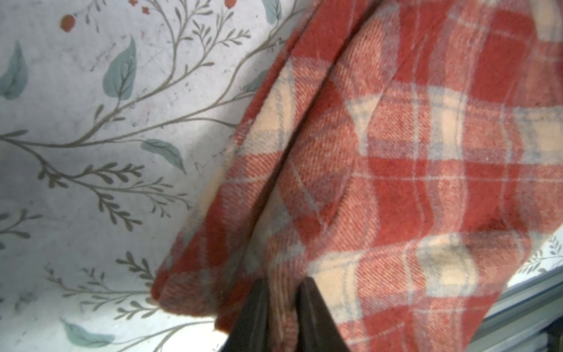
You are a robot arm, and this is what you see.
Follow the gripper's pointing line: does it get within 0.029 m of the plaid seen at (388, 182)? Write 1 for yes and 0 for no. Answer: 0
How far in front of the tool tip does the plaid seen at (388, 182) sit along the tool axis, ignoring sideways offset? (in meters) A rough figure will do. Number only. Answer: 0.05
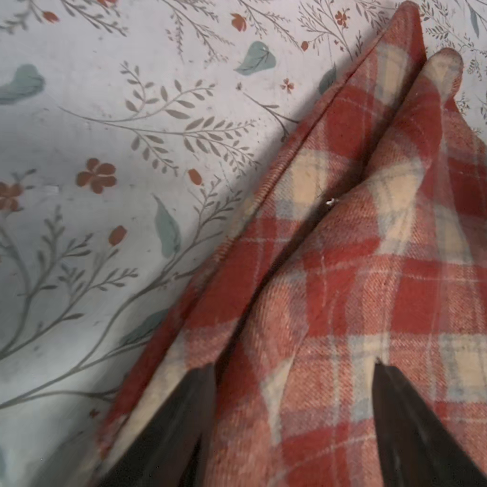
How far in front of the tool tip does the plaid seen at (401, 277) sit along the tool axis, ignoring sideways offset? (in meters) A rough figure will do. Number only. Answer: 0.11
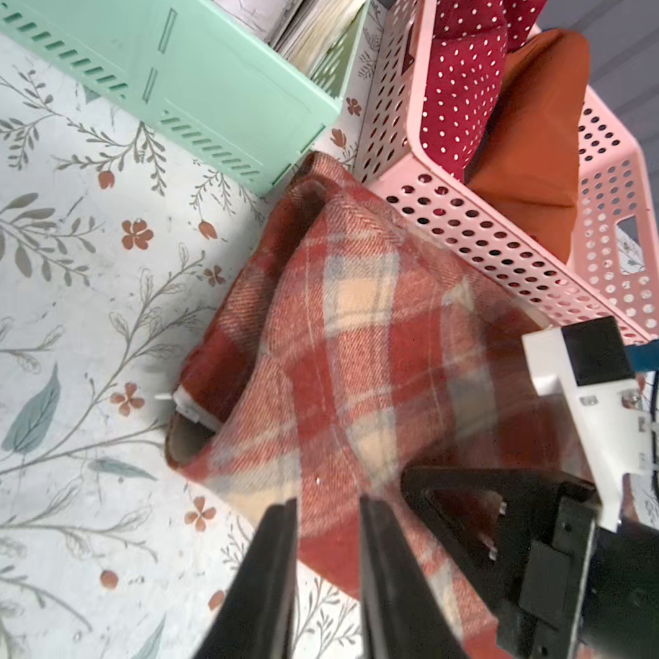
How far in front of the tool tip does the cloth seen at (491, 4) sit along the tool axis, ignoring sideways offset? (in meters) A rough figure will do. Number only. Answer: 0.34
